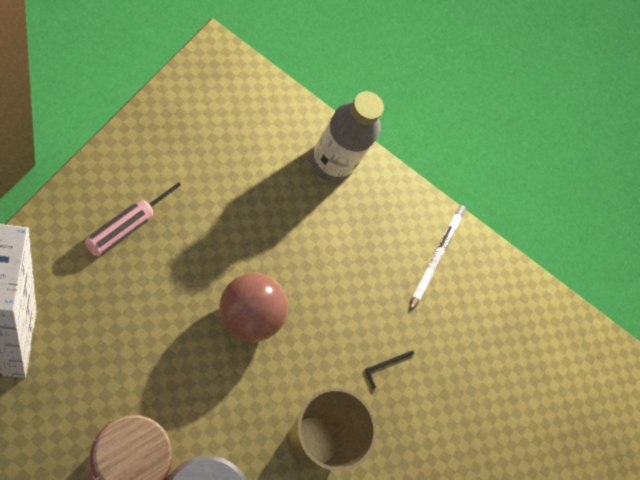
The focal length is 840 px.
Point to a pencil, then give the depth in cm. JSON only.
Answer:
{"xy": [438, 255], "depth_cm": 91.5}

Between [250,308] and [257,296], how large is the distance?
0.042 ft

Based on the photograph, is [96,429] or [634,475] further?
[634,475]

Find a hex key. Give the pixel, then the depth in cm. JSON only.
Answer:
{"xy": [384, 364], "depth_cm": 85.6}

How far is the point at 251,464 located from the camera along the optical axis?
0.79 meters

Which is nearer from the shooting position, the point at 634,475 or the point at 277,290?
the point at 277,290

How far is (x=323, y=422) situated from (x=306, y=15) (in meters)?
1.38

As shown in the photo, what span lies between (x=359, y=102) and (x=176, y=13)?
1.20 m

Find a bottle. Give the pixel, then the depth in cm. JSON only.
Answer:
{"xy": [347, 137], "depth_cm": 83.9}

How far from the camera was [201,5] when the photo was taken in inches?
75.74

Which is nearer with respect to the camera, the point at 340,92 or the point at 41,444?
the point at 41,444

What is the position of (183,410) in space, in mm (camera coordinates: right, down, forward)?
(-129, 161, 787)

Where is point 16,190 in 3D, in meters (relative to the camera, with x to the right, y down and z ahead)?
(-0.598, -0.097, 1.645)

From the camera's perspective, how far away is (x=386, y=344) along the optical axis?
0.87 metres

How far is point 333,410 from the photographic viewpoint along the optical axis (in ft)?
2.60

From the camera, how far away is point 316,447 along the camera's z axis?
0.81 m

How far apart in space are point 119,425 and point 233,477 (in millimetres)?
100

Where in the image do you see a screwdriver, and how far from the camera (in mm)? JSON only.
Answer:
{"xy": [123, 225], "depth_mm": 813}

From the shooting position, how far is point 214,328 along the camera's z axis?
2.704ft

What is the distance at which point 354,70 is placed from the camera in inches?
77.84

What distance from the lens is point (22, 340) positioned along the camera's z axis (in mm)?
669
